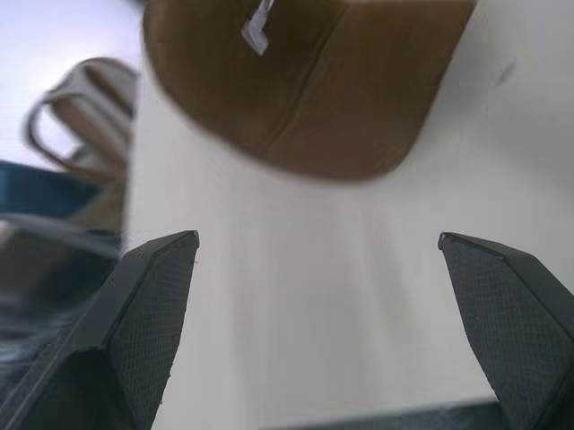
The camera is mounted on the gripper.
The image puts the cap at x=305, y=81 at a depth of 0.220 m.
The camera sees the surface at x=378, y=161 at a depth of 0.231 m.
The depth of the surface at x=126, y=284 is 0.066 m.
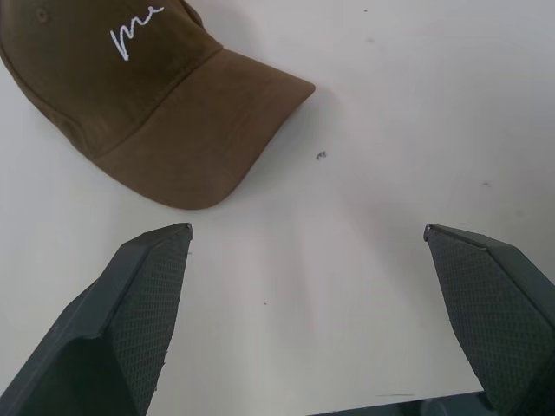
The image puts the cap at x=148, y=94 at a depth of 0.231 m.
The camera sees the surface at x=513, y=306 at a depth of 0.066 m.
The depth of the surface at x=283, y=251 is 0.192 m.
